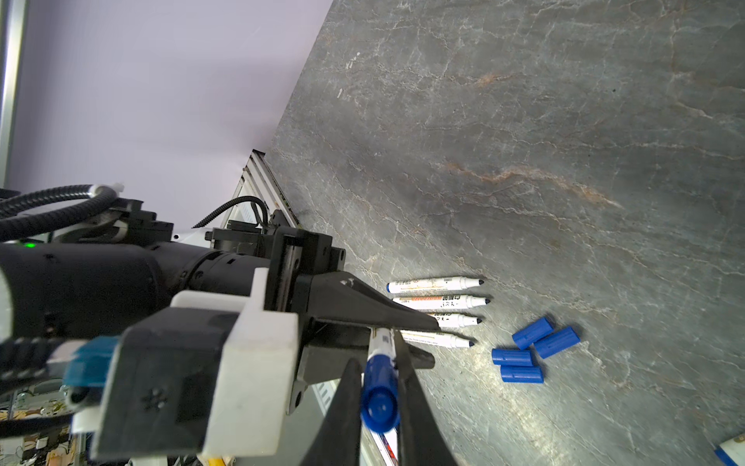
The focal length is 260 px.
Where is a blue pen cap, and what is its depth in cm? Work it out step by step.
Position in the image: (539, 329)
Opposite edges: (516, 343), (549, 323)
Apparent size = √((549 - 516)² + (343 - 323)²) = 39 px
Real size ≈ 3.4 cm
Distance = focal length × real size / apparent size = 260 × 3.4 / 39 = 22.7 cm
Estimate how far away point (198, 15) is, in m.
0.471
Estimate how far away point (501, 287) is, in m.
0.270
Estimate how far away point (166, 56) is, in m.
0.483
